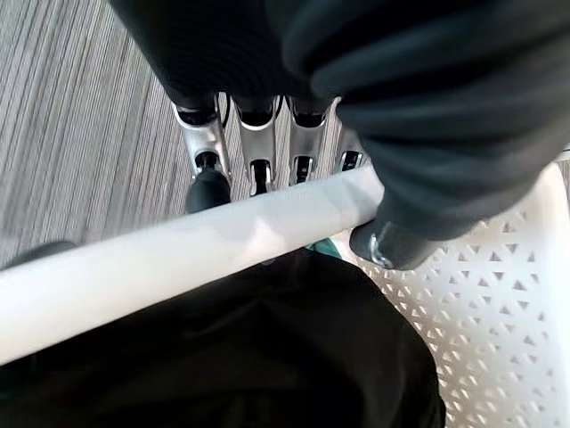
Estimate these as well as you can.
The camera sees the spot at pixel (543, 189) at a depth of 12.0 centimeters.
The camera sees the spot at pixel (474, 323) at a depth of 17.1 centimeters.
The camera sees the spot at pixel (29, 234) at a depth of 50.0 centimeters.
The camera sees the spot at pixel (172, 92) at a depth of 9.3 centimeters.
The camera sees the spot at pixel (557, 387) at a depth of 14.7 centimeters.
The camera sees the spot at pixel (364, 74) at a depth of 5.0 centimeters.
